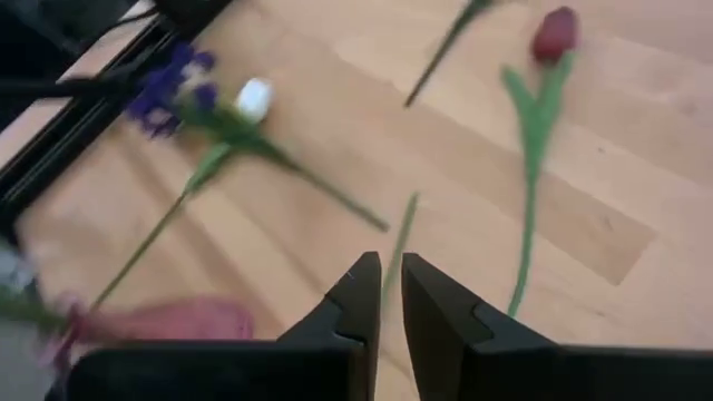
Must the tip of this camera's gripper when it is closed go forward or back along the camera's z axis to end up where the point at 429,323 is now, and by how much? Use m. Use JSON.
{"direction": "back", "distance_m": 0.032}

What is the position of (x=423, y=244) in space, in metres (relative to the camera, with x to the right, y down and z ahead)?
(0.054, 0.034, 0.294)

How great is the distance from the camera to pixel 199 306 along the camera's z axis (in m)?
0.32

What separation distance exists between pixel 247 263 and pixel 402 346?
0.16m

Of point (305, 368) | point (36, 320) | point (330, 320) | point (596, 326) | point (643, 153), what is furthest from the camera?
point (643, 153)

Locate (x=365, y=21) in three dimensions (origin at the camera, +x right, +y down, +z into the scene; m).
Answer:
(0.009, -0.205, 0.406)

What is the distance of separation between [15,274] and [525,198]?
552 millimetres

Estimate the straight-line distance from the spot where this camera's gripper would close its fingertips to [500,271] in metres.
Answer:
0.19

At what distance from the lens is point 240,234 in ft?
1.16

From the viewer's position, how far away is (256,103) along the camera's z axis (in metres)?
0.38

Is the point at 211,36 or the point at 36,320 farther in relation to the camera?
the point at 211,36

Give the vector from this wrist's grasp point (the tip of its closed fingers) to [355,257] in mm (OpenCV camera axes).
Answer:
(-12, 29, 198)

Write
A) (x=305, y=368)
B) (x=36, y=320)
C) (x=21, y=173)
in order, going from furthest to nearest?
(x=21, y=173), (x=36, y=320), (x=305, y=368)

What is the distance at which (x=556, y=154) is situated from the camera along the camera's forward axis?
0.941 feet

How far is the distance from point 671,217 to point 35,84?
639 mm

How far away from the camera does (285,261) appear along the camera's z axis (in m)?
0.33

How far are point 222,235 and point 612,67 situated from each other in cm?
38.3

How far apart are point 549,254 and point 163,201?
38.6cm

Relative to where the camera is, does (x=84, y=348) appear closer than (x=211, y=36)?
Yes

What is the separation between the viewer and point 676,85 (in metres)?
0.28

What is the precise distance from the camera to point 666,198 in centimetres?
25.2

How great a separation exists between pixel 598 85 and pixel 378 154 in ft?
0.64

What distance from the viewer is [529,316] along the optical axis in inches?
9.90

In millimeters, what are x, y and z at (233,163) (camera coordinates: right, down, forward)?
(-135, -42, 389)

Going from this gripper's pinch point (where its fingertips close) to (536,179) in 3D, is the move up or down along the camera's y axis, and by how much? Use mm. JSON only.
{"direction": "up", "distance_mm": 36}

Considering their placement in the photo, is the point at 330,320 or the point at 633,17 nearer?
the point at 330,320

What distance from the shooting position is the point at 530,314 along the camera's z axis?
0.25 metres
